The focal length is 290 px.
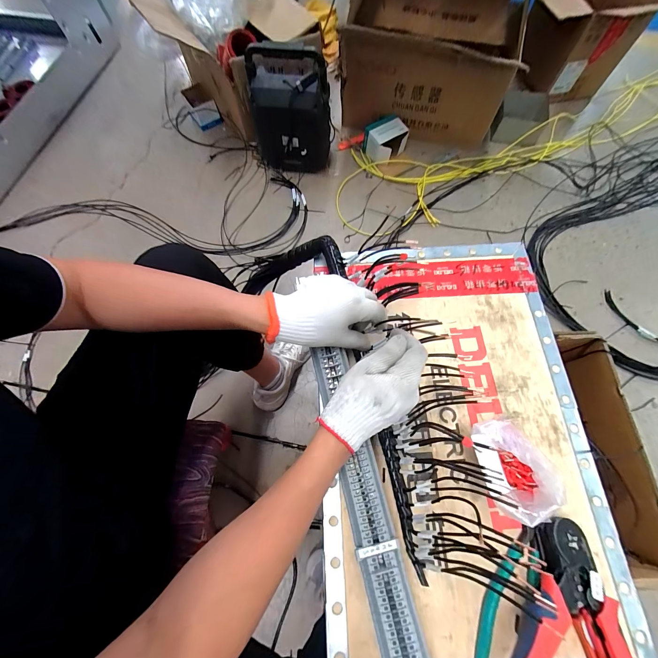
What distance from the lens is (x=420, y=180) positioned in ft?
3.28

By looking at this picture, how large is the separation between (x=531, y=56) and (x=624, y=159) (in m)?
0.51

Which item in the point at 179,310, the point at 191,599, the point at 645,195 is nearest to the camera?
the point at 191,599

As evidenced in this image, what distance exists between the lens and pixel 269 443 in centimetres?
73.4

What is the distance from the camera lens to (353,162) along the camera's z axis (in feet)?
3.35

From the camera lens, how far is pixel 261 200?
98.4 centimetres

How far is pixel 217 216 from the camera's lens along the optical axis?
1.02 metres

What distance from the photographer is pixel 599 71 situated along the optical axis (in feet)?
3.67

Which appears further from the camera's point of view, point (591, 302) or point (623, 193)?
point (623, 193)

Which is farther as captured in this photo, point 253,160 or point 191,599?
point 253,160

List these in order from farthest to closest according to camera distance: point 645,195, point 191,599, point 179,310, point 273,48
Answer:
point 645,195
point 273,48
point 179,310
point 191,599

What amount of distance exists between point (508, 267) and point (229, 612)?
0.52 m

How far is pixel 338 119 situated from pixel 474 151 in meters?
0.53

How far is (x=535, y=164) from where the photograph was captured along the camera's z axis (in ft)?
3.39

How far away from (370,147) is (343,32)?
0.999ft

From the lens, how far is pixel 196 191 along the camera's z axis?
1055mm

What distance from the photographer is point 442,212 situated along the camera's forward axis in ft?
3.25

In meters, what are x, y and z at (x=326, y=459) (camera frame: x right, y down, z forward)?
(-0.002, 0.118, 0.263)

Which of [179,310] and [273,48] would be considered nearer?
[179,310]

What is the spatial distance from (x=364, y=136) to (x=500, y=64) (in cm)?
41.2

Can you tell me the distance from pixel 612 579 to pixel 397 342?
0.34 metres

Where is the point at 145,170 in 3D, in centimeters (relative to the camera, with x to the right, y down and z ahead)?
(-67.7, -58.5, 106.9)

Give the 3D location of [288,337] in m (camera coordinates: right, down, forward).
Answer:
(-0.042, 0.009, 0.305)
